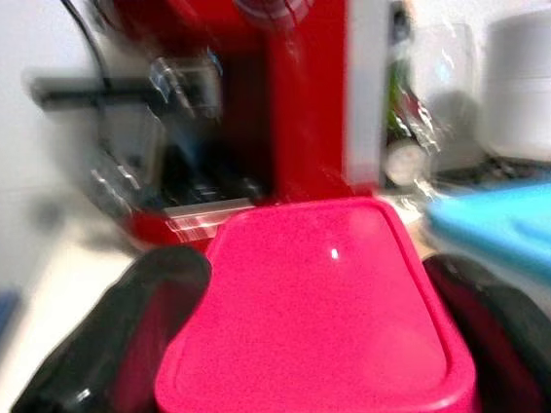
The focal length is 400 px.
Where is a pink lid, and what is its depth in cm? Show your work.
Pixel: (319, 311)
Edge pixels: (178, 333), (453, 323)
Size in the image = √((453 - 178)² + (333 - 323)²) = 275 px
Real size ≈ 5.8 cm
Distance from the camera = focal length · real size / size in the image = 400 · 5.8 / 275 = 8.4 cm
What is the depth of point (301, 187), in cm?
35.2
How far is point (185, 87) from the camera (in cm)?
36.5
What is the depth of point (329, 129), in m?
0.34
